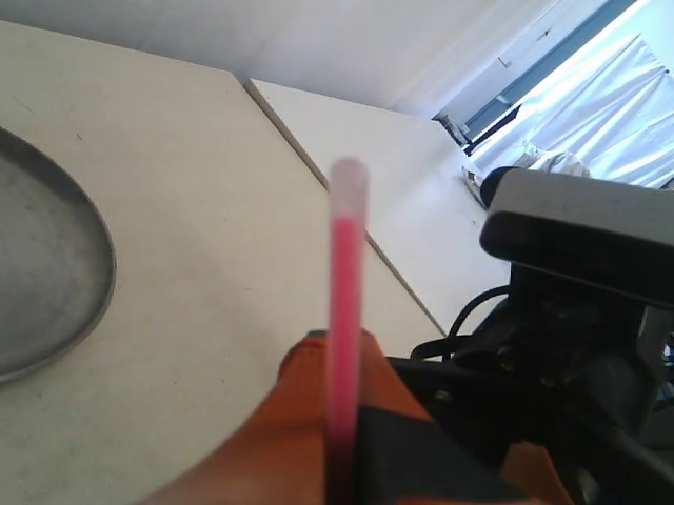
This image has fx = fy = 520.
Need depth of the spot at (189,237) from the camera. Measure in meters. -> Roughly 0.579 m.
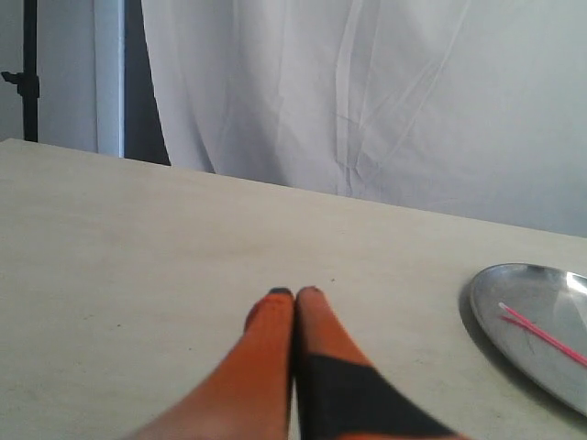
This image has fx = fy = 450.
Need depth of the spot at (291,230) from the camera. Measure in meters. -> Roughly 0.577 m.
